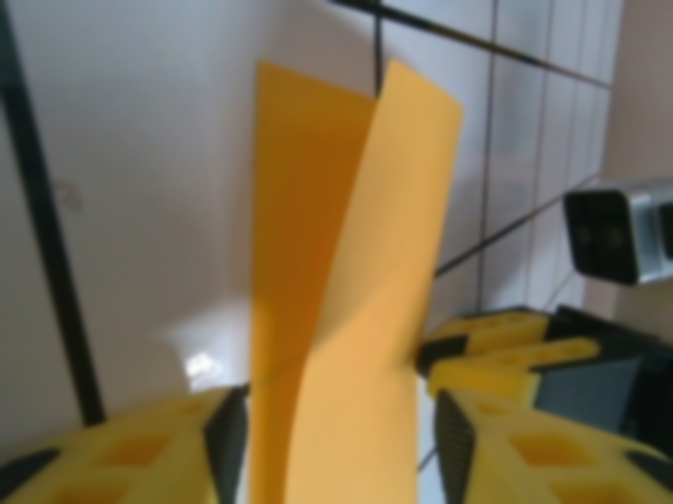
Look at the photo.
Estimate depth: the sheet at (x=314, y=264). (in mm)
about 123 millimetres
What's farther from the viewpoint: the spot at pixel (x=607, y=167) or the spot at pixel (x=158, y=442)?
the spot at pixel (x=607, y=167)
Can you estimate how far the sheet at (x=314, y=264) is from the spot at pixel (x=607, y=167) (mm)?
about 584 millimetres
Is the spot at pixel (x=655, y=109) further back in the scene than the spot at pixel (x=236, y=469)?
yes
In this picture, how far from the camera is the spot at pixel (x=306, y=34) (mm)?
about 107 millimetres
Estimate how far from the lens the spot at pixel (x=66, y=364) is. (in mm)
about 75 millimetres
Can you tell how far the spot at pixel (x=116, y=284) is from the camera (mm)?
about 79 millimetres
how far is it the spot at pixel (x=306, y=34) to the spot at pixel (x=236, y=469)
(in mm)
about 106 millimetres
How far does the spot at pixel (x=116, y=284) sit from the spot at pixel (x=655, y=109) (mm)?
about 654 millimetres
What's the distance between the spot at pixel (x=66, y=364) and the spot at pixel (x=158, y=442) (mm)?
about 22 millimetres
